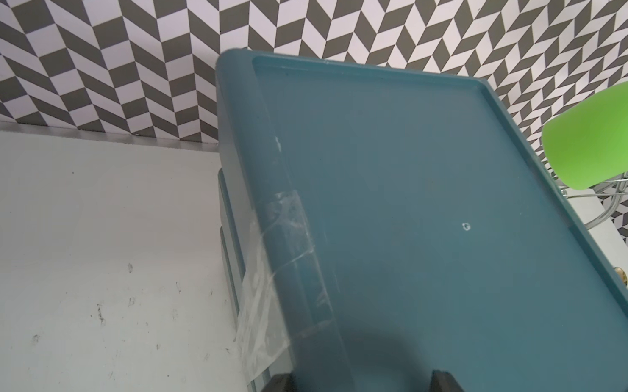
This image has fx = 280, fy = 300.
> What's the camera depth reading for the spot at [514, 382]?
It's 9.9 cm away.
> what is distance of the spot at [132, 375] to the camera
Maybe 25.0 cm.
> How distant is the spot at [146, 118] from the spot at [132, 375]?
I get 25.8 cm.
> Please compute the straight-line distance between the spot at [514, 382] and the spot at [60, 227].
Looks like 38.0 cm.
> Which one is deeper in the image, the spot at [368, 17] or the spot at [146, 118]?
It would be the spot at [146, 118].
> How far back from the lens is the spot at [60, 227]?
I'd estimate 29.8 cm.
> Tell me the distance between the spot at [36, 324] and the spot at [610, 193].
They're about 102.4 cm apart.
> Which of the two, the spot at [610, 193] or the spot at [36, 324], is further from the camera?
The spot at [610, 193] is more distant.
